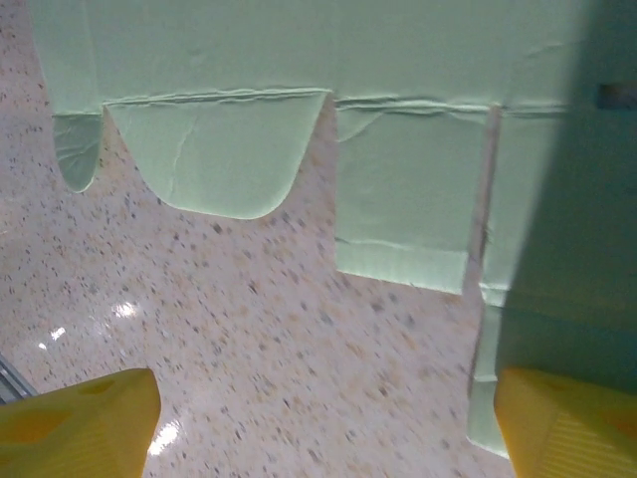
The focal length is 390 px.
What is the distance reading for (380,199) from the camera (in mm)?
103

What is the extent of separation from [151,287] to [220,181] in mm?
66

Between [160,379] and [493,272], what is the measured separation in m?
0.155

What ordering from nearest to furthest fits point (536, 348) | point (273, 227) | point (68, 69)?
point (536, 348), point (273, 227), point (68, 69)

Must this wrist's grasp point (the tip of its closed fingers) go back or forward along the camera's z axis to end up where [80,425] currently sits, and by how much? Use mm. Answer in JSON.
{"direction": "back", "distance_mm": 27}

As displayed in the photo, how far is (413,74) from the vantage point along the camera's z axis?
91 millimetres

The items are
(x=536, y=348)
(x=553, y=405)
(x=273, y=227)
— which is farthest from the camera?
(x=273, y=227)

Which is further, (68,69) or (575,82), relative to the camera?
(68,69)

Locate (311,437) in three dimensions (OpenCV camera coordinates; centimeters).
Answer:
(-0.3, 6.9, 13.7)

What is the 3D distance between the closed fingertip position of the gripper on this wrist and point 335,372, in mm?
32

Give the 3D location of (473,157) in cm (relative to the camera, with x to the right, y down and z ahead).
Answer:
(3.5, -1.9, 8.9)

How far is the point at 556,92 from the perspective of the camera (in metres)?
0.078

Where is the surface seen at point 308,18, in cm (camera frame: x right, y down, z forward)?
(-0.3, -5.8, 10.0)

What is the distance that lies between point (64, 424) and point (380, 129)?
8.9 centimetres

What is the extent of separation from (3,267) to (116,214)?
0.142 m

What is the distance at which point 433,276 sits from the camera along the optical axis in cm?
10.0

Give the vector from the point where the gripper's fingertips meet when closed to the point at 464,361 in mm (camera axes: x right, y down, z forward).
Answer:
(36, -3, 8)

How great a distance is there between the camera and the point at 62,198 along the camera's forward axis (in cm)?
18.7

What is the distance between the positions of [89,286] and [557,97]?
20.7 cm

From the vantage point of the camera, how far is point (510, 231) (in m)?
0.088

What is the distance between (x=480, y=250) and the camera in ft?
0.304

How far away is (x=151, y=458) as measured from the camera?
8.01 inches

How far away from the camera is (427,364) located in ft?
0.351

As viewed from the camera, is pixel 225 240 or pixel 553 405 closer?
pixel 553 405

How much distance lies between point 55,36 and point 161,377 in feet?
0.501

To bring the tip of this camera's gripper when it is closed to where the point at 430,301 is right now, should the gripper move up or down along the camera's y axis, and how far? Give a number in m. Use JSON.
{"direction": "up", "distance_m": 0.019}

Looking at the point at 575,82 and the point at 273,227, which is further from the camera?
the point at 273,227
